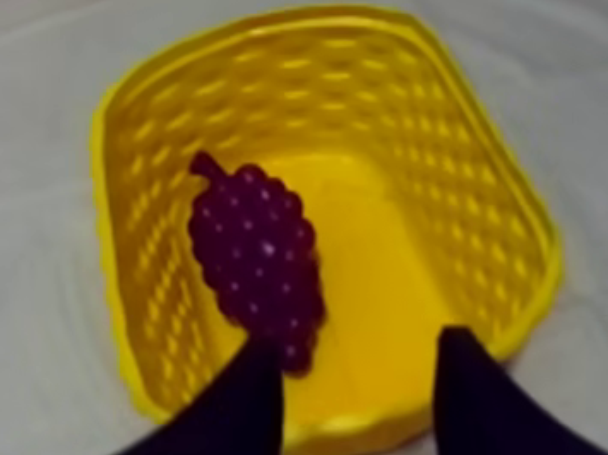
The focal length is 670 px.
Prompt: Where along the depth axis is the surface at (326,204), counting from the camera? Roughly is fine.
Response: 40 cm

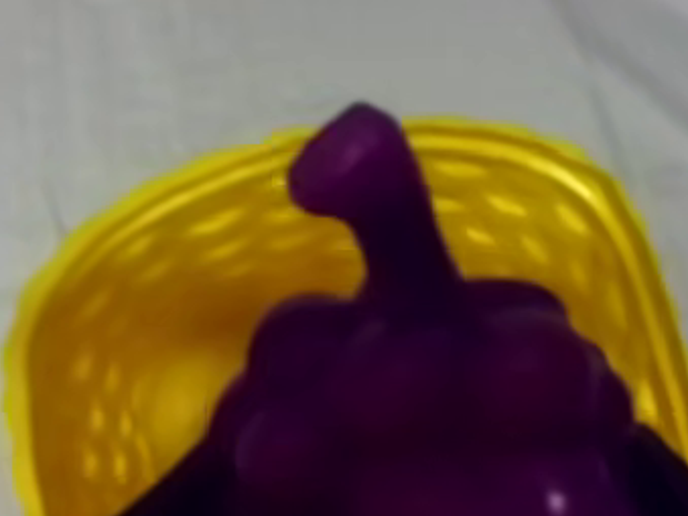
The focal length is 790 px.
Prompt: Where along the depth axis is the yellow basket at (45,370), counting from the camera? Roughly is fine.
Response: 20 cm

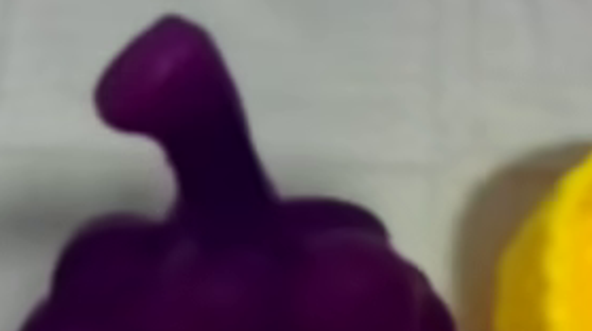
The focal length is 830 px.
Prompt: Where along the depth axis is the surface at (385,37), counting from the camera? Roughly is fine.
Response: 41 cm

